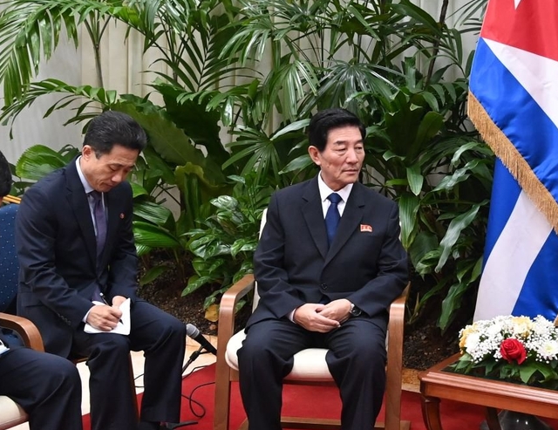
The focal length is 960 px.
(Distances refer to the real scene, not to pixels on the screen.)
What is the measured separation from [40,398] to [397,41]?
2.94 meters

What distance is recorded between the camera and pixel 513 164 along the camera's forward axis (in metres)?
3.68

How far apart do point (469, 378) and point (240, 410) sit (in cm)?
121

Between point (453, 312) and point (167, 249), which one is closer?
point (453, 312)

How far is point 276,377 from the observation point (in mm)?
3217

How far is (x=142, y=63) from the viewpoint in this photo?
594 cm

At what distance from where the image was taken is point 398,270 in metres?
3.50

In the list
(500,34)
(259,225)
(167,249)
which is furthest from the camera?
(167,249)

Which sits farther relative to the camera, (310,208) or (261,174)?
(261,174)

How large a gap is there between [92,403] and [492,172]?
76.4 inches

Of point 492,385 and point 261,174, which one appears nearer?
point 492,385

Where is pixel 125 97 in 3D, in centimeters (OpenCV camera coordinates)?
(-82, -63, 527)

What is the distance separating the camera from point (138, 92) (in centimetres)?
604

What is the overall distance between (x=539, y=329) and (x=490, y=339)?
0.17 m

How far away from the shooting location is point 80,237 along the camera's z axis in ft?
11.3

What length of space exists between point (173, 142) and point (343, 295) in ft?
6.52

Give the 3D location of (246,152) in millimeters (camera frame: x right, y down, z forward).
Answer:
(-158, -305, 4712)

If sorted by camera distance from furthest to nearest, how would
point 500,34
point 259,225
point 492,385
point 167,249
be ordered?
point 167,249, point 259,225, point 500,34, point 492,385

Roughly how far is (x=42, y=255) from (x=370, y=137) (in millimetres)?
1626

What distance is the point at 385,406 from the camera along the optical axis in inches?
128

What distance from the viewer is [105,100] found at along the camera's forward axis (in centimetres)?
516

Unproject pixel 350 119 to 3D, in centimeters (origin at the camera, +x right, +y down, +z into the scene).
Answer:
(26, -34, 343)

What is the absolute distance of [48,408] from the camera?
279 centimetres
